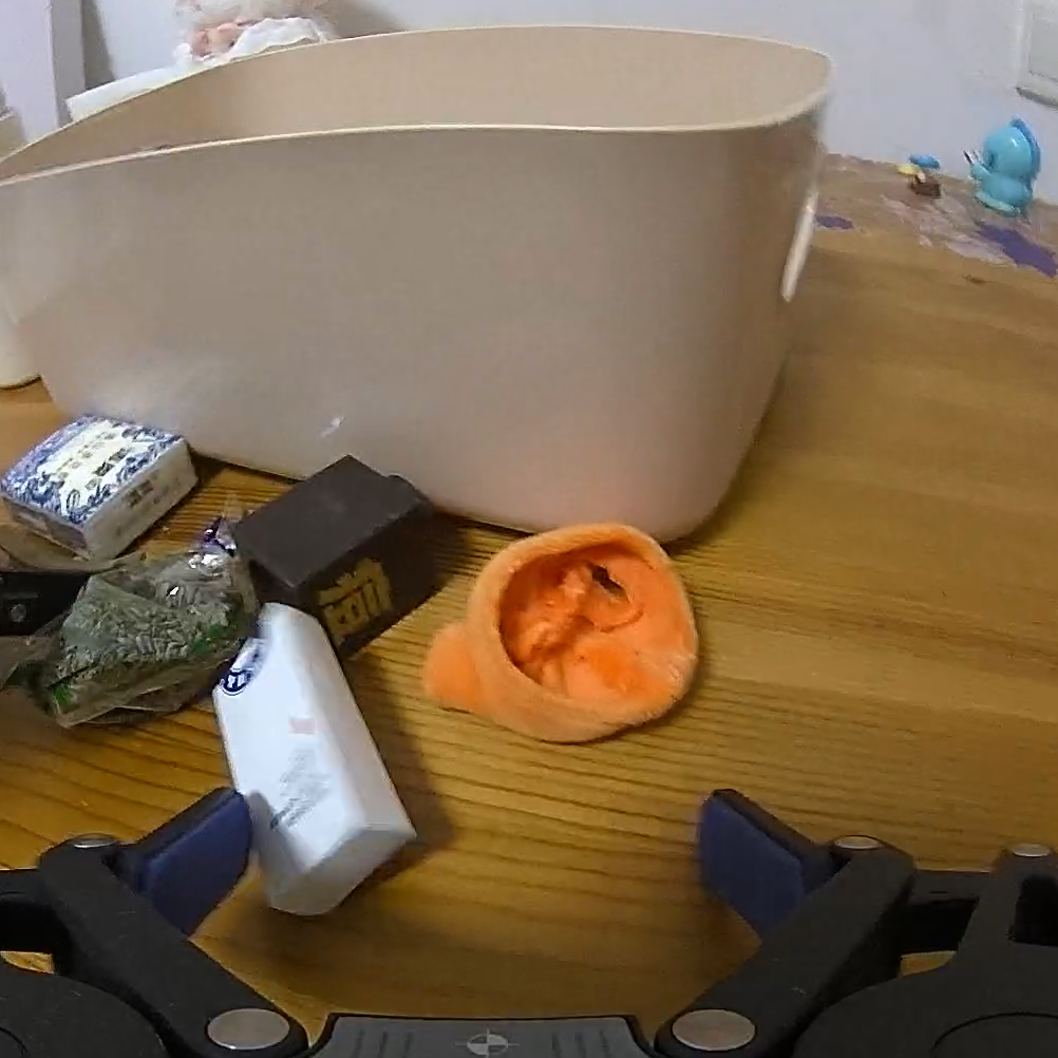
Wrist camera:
Query: Would a gripper entering from the right border of the photo reach the blue figurine sooner than one entering from the left border? Answer in JSON.
Result: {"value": "yes"}
Query: Which side edge of the image, left or right, would the blue figurine reach if pushed sideways along the longest route out? Answer in JSON.
Result: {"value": "left"}
